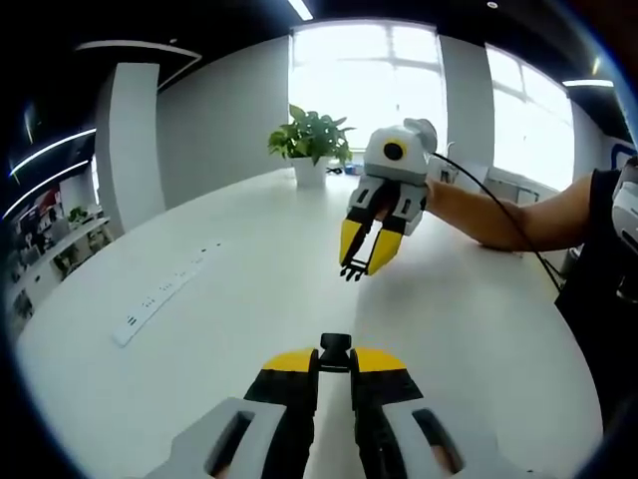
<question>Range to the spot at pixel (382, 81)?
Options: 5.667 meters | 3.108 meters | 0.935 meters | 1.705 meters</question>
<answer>1.705 meters</answer>
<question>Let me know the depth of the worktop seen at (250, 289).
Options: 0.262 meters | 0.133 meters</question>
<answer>0.262 meters</answer>
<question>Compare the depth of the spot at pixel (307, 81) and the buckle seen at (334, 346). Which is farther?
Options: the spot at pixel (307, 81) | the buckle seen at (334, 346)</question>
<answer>the spot at pixel (307, 81)</answer>
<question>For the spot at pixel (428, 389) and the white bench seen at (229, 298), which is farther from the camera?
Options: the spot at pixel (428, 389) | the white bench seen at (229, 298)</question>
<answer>the white bench seen at (229, 298)</answer>
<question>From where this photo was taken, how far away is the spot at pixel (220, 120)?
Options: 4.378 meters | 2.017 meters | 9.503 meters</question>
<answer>2.017 meters</answer>
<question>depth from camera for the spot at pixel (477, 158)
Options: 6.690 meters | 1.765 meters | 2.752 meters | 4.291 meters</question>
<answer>1.765 meters</answer>
